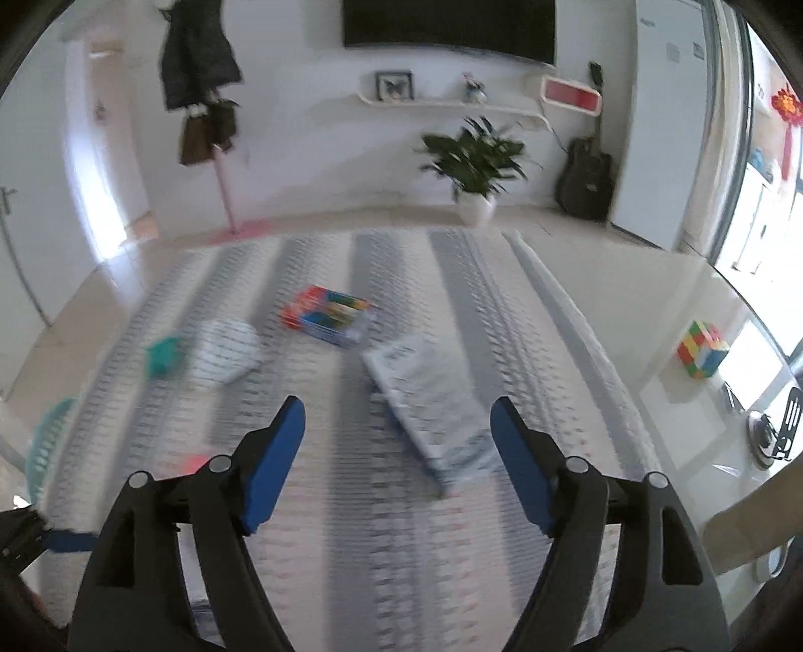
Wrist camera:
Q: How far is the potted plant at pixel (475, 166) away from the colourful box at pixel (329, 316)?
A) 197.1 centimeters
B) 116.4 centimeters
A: B)
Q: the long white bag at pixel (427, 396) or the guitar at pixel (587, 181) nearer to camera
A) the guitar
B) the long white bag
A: B)
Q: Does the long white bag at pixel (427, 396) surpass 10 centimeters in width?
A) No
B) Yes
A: A)
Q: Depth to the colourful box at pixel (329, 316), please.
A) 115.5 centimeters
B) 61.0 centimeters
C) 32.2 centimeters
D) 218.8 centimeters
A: C)
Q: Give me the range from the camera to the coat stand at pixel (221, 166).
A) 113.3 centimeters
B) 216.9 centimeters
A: A)
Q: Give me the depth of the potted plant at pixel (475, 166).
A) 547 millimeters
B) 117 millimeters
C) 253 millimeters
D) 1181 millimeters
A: D)
